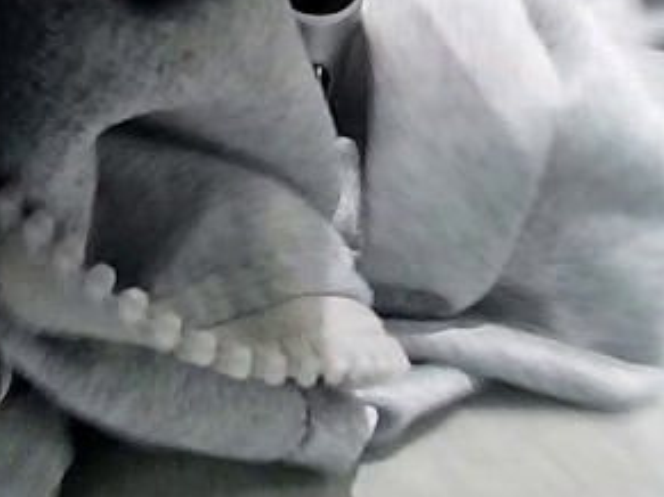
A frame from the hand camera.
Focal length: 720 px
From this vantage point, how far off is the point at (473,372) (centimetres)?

13.4 cm

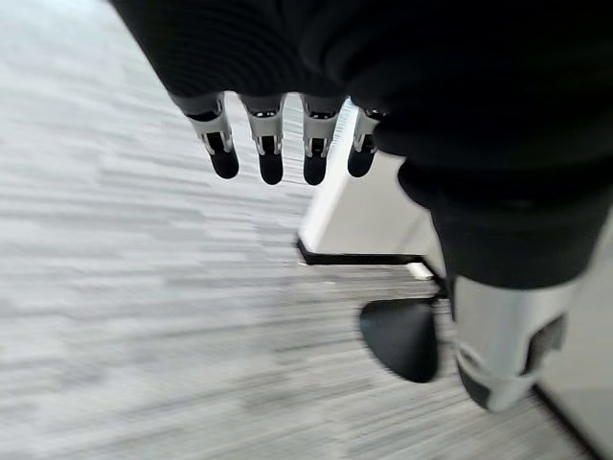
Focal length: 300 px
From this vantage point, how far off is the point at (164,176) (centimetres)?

105.6 cm

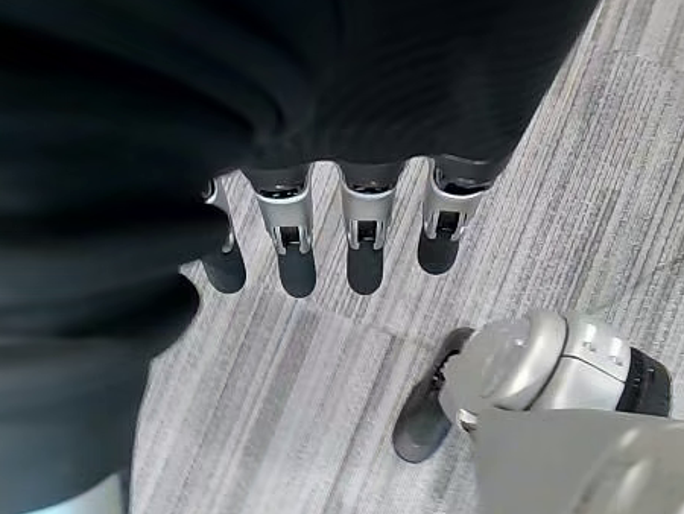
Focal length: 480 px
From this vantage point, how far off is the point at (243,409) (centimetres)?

62.1 cm

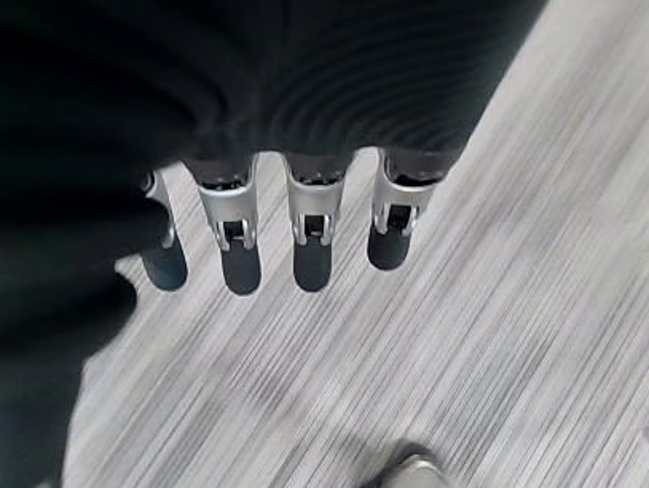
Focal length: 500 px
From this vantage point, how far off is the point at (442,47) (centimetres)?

8.1 cm

